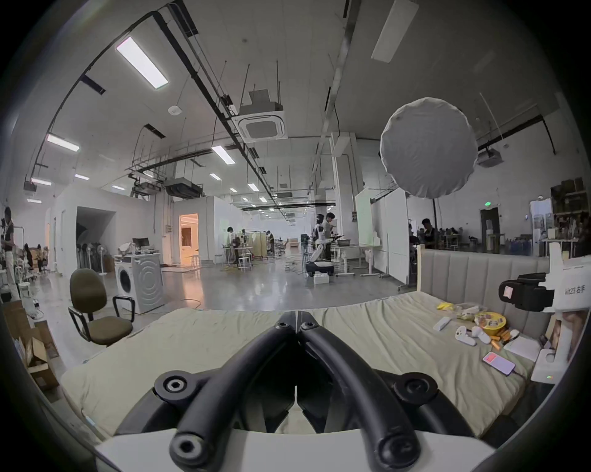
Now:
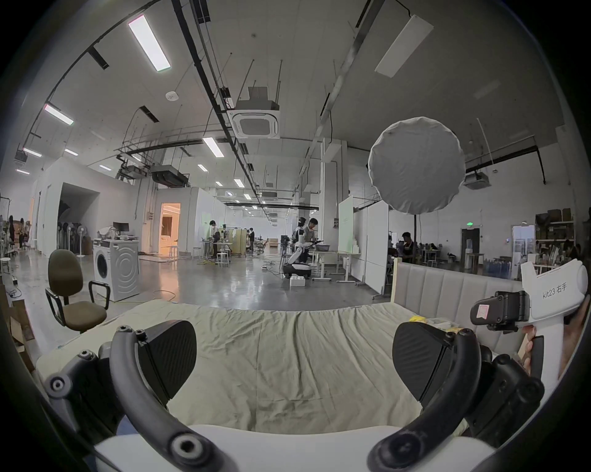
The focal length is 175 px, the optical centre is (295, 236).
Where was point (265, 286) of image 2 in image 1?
[289, 286]
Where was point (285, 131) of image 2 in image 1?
[292, 130]
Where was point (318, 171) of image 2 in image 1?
[330, 166]
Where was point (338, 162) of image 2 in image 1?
[349, 155]
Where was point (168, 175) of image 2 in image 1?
[182, 187]
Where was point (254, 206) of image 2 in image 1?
[271, 209]
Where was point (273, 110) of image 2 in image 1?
[277, 110]
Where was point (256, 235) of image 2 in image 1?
[275, 237]
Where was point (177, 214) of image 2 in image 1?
[195, 224]
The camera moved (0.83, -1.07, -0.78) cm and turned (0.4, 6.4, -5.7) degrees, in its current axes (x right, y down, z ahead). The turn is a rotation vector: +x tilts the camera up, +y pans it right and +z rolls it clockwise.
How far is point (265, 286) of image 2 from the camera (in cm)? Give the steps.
Same point in image 1: (289, 286)
Lens distortion: small
Corrected for the turn = (289, 286) rotated by (-0.4, -6.4, 5.7) degrees = (264, 286)
Disparity in x = 264 - 265 = -1 px, too small to triangulate
Depth ≈ 358.1 cm
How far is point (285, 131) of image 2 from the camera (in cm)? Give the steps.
Same point in image 1: (292, 130)
Lens distortion: too large to triangulate
Depth ≈ 600.6 cm
